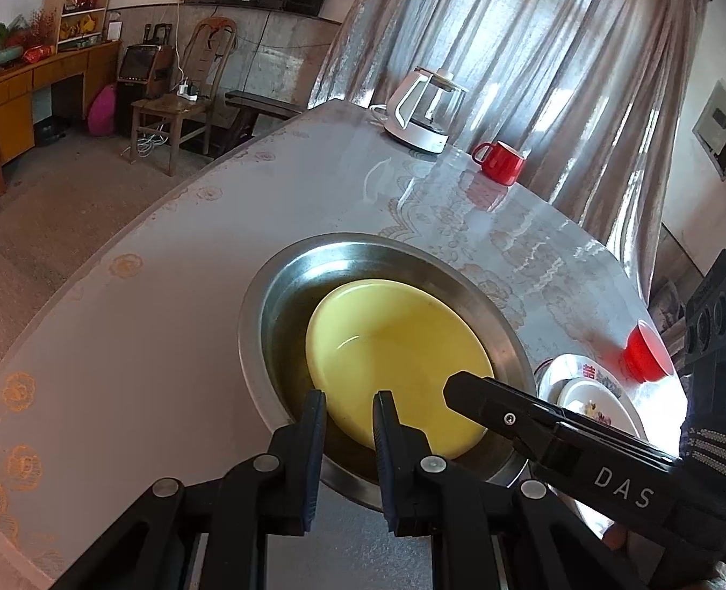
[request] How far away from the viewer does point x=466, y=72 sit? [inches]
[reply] Approximately 56.0 in.
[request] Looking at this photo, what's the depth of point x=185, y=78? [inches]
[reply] 62.9 in from the camera.
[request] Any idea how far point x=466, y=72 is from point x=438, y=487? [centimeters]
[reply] About 192.3 cm, straight-line.
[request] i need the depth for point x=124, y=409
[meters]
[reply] 0.134 m, roughly.
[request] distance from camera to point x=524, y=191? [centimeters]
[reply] Depth: 76.9 cm.
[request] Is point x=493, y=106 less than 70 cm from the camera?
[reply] No
